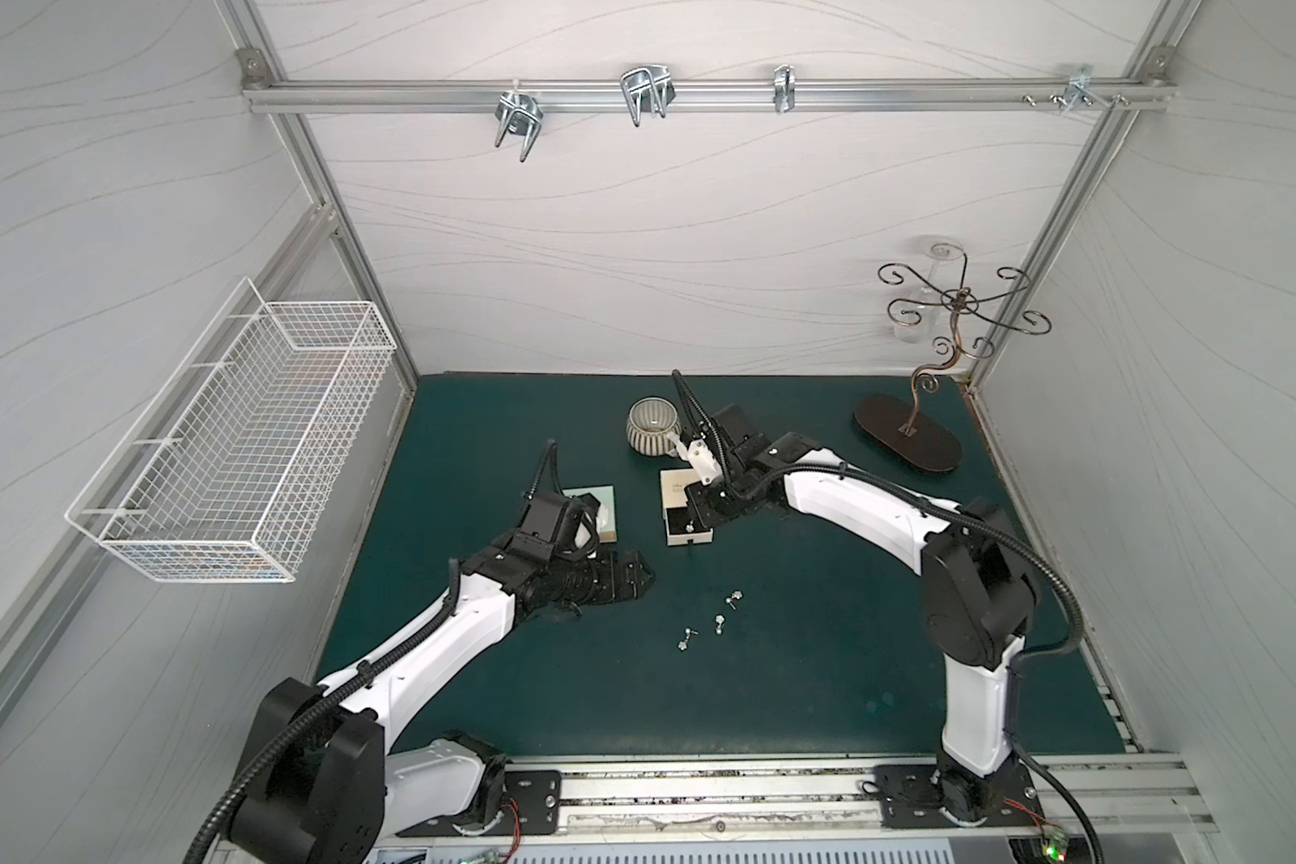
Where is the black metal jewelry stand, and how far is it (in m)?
(927, 445), 1.126 m
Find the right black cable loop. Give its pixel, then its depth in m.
(1031, 759), 0.673 m
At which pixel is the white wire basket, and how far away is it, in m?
(237, 466), 0.698 m
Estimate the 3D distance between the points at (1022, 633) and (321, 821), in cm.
58.7
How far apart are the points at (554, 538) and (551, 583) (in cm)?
5.1
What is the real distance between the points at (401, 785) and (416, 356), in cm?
90.4
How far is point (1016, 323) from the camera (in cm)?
113.6
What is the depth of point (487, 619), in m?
0.551
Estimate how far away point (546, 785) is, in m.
0.756
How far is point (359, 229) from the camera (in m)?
1.008
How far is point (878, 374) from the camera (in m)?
1.312
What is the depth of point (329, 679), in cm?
44.6
